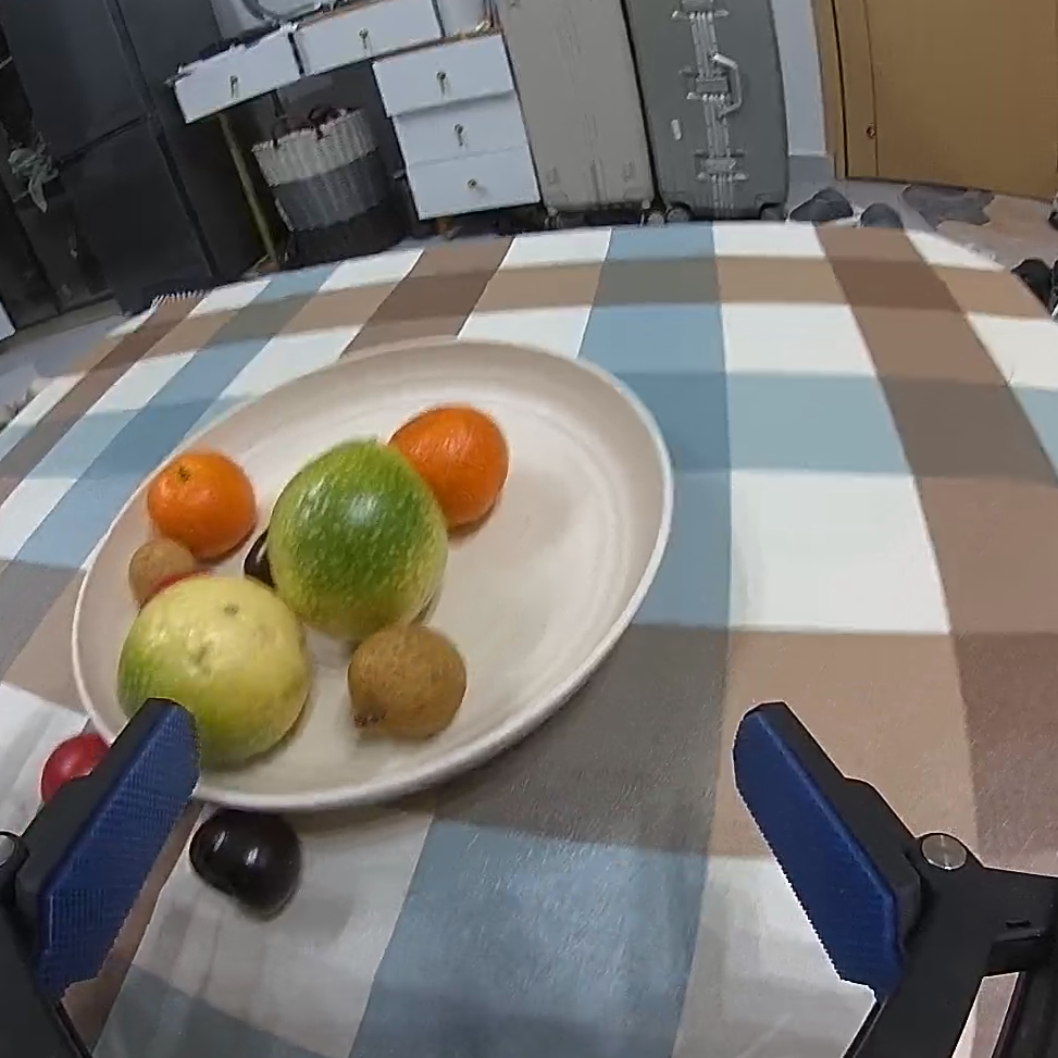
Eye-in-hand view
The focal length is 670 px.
Input: Which direction, right or left, would a robot push the dark fruit near 246,853 to get it to the small brown fruit near 409,671? Format: JSON
Output: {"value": "right"}
Input: Okay, so there's the dark fruit near 246,853. Is the cream plate near 554,573 closer to the camera than that, or farther? Format: JSON
Output: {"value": "farther"}
Input: Which way across the photo must the dark fruit near 246,853 be dragged so that it reaches the cream plate near 554,573? Answer right or left. Format: JSON
Output: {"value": "right"}
Input: Fingers open to 0.06m. Is the small brown fruit near 409,671 narrow enough for them? Format: JSON
Output: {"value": true}
Input: Vertically in the image, from the small brown fruit near 409,671 to the dark fruit near 246,853: up or down? Format: JSON
Output: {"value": "down"}
Input: To reach the cream plate near 554,573 in this image, which way should the dark fruit near 246,853 go vertically? Format: JSON
Output: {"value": "up"}
